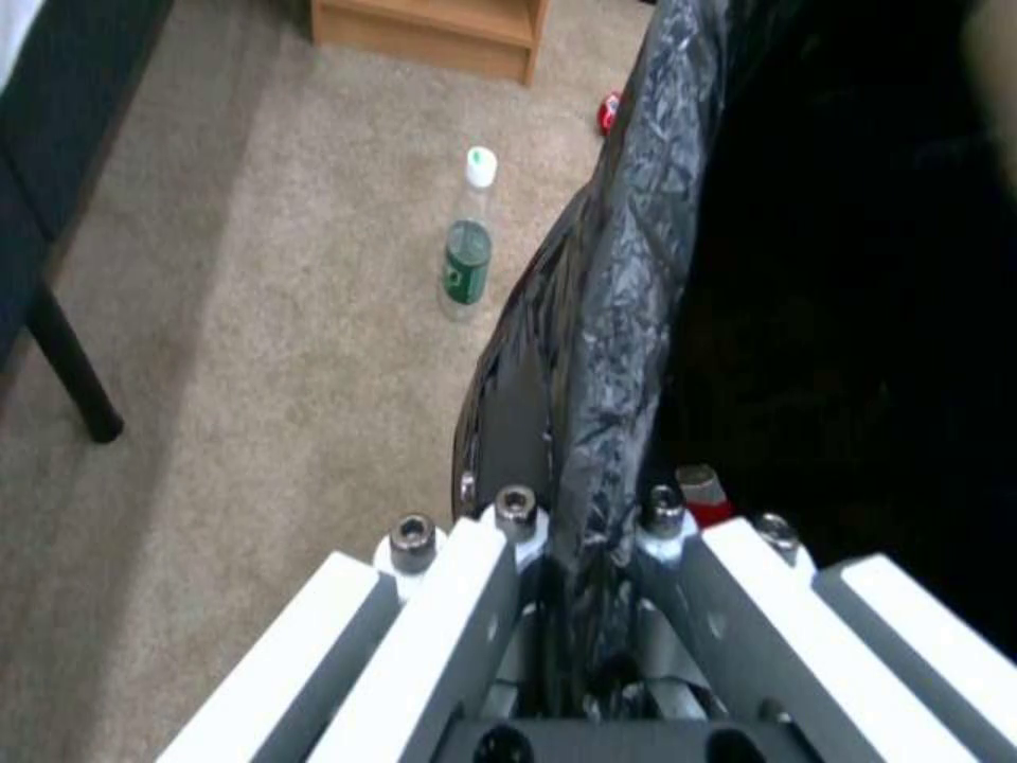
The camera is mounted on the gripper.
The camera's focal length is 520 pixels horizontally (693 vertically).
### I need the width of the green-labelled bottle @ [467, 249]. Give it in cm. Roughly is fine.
Approx. 5 cm

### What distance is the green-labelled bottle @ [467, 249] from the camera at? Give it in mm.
Approx. 618 mm

